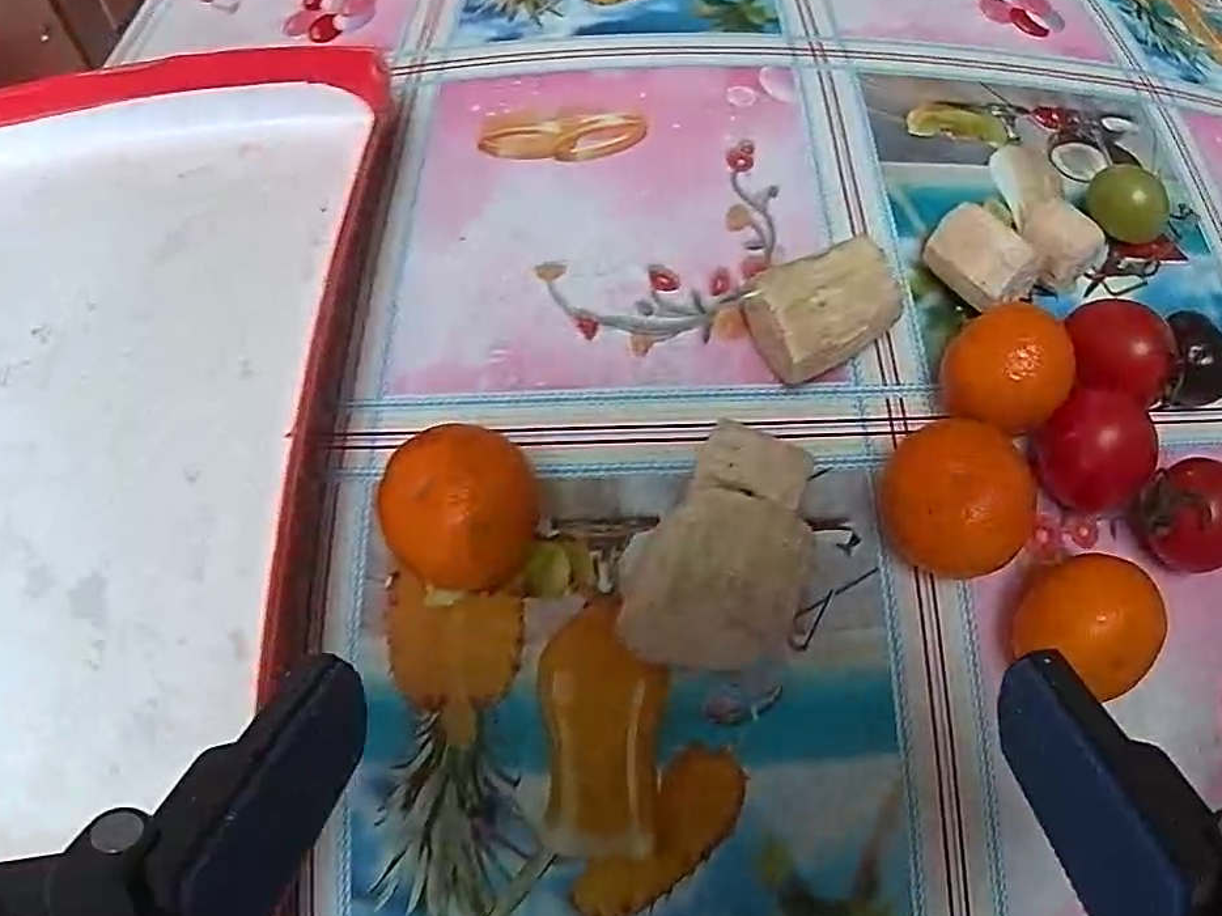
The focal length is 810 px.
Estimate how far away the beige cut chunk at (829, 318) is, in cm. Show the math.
Physical span ≈ 2.7 cm
Opposite edges: (800, 259), (850, 359)
Span in pixels = √((850 - 800)² + (359 - 259)²) = 112 px
Distance from the camera = focal length · physical span / span in pixels = 810 · 2.7 / 112 = 19.5 cm
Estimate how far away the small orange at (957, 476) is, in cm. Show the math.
Physical span ≈ 3.5 cm
Opposite edges: (957, 418), (957, 577)
Span in pixels = 577 - 418 = 159 px
Distance from the camera = focal length · physical span / span in pixels = 810 · 3.5 / 159 = 17.8 cm
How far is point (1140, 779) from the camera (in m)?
0.074
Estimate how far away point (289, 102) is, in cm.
23.5
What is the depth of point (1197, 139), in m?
0.260
